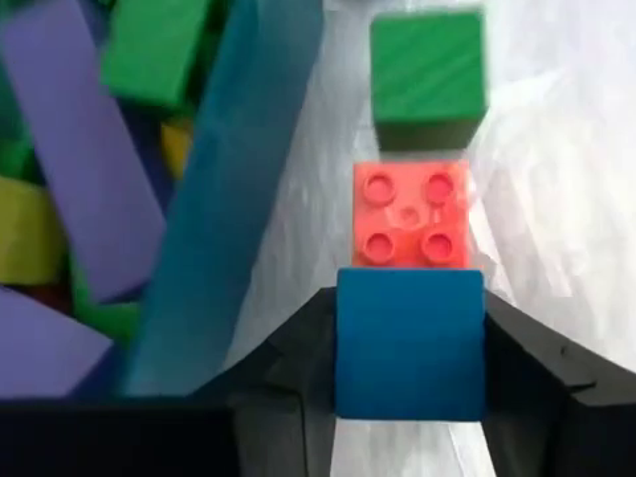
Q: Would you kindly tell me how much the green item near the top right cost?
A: I'm sorry, but the photo doesn't show what the green item cost, so I can't tell.
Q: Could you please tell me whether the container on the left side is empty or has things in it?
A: The container on the left has several colourful items in it.
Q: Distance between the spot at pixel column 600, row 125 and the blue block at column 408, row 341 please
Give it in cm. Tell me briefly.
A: The distance is about 10.7 cm.
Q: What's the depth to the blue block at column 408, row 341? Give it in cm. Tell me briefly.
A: It's about 8.2 cm away.
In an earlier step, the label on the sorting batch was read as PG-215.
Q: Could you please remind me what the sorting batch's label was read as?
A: It was PG-215.
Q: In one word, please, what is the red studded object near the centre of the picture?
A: Brick
